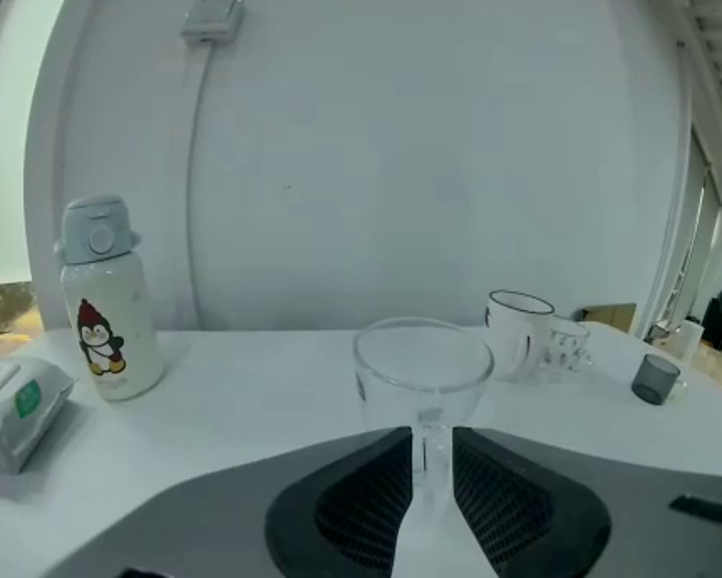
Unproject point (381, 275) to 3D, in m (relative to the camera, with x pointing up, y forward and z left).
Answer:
(0.026, 0.493, -0.038)

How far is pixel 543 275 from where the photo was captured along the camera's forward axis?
0.578 metres

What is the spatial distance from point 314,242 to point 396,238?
5.94 inches

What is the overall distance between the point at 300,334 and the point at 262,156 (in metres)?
0.292

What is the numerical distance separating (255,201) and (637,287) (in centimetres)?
150.8

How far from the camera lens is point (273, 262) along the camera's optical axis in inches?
17.75

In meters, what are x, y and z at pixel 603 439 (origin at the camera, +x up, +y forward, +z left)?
(-0.152, 0.149, -0.234)

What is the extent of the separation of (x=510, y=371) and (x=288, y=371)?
25.6cm

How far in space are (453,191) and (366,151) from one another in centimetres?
18.6

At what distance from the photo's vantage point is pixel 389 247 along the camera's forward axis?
480 mm

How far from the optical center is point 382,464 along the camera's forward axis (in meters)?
0.072

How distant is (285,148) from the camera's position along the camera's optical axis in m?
0.400

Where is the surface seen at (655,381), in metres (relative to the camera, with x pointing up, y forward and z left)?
(-0.116, 0.170, -0.369)

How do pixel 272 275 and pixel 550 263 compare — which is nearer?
pixel 272 275

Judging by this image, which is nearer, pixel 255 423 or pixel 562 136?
pixel 255 423

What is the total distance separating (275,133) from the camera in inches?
15.33

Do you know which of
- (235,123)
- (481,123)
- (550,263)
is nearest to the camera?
(235,123)

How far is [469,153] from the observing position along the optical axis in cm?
44.9

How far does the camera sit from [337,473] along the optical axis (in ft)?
0.200

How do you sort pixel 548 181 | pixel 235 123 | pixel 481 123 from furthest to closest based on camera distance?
pixel 548 181, pixel 481 123, pixel 235 123

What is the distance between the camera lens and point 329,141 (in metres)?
0.408

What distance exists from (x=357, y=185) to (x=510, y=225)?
1.178ft

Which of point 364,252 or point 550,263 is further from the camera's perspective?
point 550,263
